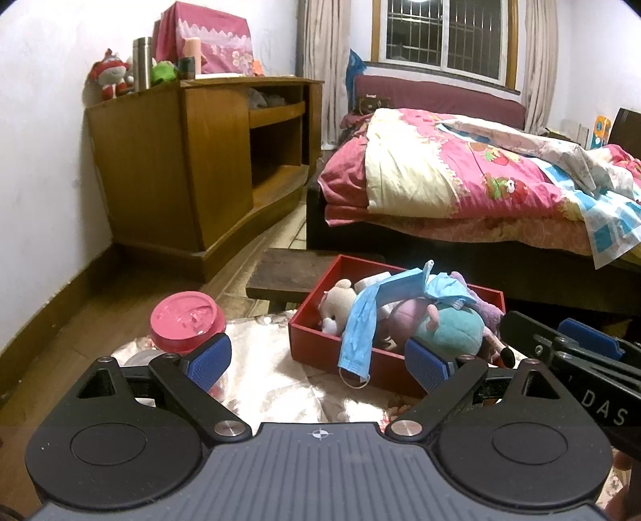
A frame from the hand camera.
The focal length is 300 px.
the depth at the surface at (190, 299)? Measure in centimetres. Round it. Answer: 29 cm, roughly.
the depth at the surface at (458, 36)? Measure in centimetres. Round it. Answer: 213 cm, roughly.
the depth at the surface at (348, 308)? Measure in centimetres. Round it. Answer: 38 cm, roughly.
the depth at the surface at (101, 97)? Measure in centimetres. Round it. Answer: 67 cm, roughly.
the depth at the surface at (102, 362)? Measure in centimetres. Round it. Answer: 8 cm, roughly.
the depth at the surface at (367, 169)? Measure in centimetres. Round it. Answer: 59 cm, roughly.
